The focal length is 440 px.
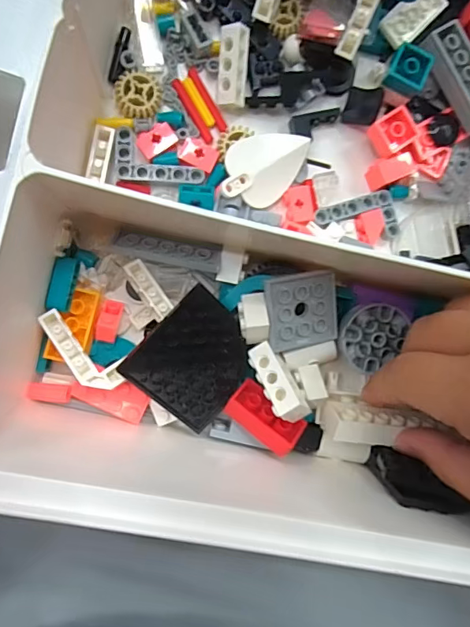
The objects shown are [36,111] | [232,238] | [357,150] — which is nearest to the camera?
[36,111]

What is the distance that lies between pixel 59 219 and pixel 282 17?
136 millimetres

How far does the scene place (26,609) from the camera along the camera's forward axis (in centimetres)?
20.9

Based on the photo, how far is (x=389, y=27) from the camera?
0.659 ft

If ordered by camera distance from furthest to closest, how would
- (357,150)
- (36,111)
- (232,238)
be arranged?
(357,150)
(232,238)
(36,111)

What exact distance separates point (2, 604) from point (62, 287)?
0.503 ft

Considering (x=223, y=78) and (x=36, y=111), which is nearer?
(x=36, y=111)

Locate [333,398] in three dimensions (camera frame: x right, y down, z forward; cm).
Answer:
(4.6, 4.0, 20.8)

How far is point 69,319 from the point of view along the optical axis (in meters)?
0.186

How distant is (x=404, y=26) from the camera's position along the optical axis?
0.202 meters

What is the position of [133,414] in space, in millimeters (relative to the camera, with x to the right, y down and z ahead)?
(-43, 43, 189)

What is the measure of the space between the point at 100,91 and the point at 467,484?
0.212m

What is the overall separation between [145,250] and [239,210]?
0.046m

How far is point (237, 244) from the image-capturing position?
192mm

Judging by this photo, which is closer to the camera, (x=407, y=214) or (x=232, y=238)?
(x=232, y=238)

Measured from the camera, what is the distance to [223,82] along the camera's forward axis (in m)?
0.198

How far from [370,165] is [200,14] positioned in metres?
0.102

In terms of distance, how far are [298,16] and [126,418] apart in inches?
7.74

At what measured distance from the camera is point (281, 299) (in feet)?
0.602

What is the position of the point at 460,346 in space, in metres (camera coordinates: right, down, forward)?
(0.073, 0.011, 0.143)

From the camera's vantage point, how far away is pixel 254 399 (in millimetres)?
188

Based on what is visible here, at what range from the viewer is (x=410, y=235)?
21.9cm

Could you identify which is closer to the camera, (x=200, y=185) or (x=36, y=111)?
(x=36, y=111)
